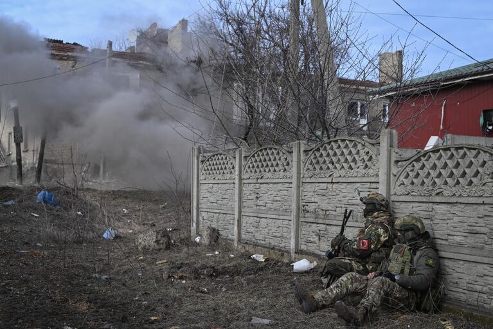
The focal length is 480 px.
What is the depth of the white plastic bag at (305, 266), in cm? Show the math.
Edges: (292, 269), (317, 262)
Actual size ≈ 37.8 cm
Apparent size = √((317 - 292)² + (269 - 262)²) = 26 px
Depth = focal length · actual size / apparent size = 480 · 37.8 / 26 = 697.8 cm
